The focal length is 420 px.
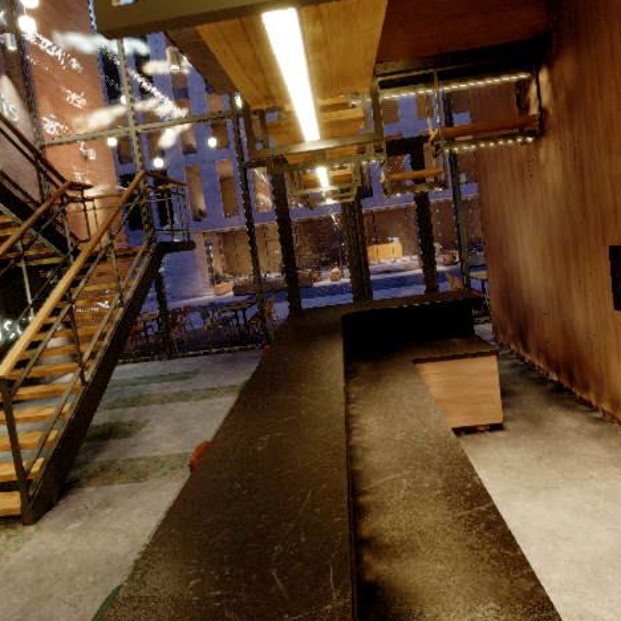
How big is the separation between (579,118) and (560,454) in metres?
2.96

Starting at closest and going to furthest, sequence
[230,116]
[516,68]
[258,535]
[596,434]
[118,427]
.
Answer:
[258,535]
[596,434]
[516,68]
[118,427]
[230,116]

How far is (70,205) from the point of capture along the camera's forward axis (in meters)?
9.07

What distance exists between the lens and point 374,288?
697 inches

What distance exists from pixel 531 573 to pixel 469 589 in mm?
232

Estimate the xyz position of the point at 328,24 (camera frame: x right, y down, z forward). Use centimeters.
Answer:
(4, -70, 97)

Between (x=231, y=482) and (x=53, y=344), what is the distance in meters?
8.12

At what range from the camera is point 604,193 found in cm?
358

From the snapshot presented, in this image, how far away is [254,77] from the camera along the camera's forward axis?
1231mm

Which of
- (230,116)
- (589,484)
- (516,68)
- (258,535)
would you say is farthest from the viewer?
(230,116)

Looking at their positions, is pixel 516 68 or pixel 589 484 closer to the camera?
pixel 589 484

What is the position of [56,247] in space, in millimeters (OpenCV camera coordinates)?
(-3893, -991, 6422)

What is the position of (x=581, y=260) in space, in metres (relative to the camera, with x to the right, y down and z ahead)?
(2.64, -0.50, 4.11)

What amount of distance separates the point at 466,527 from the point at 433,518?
138 mm

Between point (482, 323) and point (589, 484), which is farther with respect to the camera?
point (482, 323)

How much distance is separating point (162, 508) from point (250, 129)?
3.32 m

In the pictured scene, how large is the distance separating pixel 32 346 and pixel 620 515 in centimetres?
613

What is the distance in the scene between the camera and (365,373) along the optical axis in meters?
3.84

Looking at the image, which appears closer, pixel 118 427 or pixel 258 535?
pixel 258 535

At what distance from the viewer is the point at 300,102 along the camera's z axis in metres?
1.04

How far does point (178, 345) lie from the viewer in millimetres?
9870

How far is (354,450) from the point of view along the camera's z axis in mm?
2562

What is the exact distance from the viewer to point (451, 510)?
195 cm
